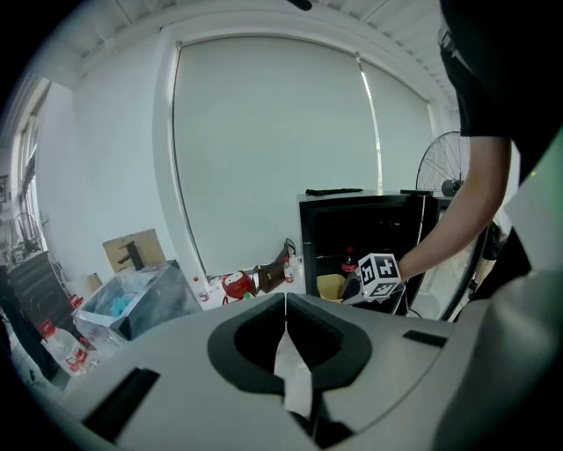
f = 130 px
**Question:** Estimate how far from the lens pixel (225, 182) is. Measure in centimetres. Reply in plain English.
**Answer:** In this image, the depth of pixel (225, 182) is roughly 86.0 centimetres.

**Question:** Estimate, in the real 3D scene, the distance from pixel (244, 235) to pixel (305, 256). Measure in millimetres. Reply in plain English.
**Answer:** Measured point to point, pixel (244, 235) and pixel (305, 256) are 725 millimetres apart.

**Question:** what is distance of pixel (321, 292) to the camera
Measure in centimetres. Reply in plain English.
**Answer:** From where the picture was taken, pixel (321, 292) is about 51.2 centimetres away.

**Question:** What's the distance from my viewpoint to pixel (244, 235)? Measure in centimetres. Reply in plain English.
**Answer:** From the lens, pixel (244, 235) is about 98.8 centimetres away.

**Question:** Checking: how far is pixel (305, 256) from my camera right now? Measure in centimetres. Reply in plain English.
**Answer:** The camera sees pixel (305, 256) at a depth of 36.3 centimetres.

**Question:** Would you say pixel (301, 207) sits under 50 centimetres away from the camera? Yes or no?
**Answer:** Yes.

